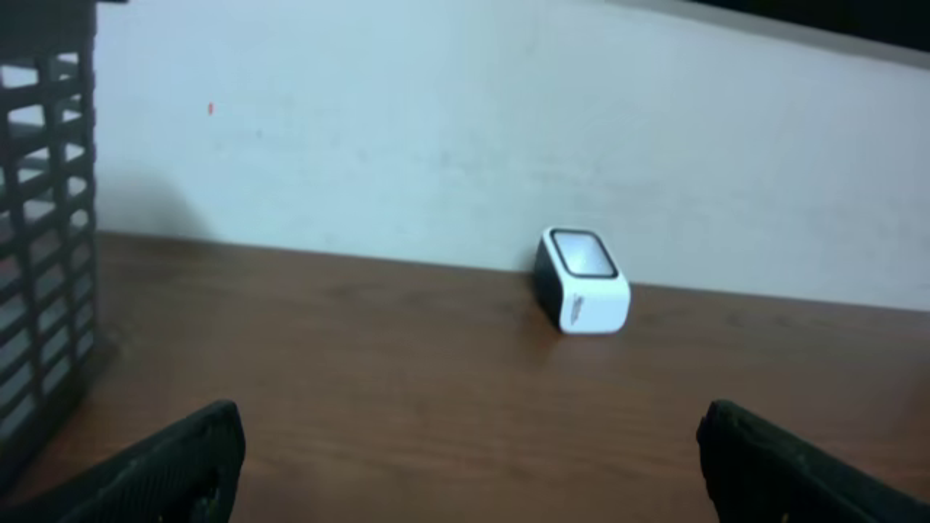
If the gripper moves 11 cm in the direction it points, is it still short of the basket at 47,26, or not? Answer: Yes.
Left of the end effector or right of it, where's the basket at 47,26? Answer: Left.
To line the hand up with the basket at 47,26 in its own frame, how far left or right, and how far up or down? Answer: Left 21.8 cm, up 7.5 cm.
